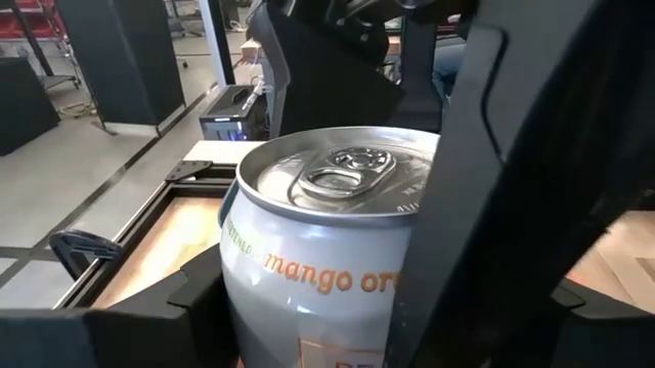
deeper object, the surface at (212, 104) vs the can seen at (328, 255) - The surface at (212, 104).
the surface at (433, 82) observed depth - 40.5cm.
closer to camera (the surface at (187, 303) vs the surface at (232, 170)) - The surface at (187, 303).
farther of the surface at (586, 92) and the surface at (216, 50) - The surface at (216, 50).
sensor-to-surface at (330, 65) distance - 11.6cm.
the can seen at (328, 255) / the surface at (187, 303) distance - 3.4cm.
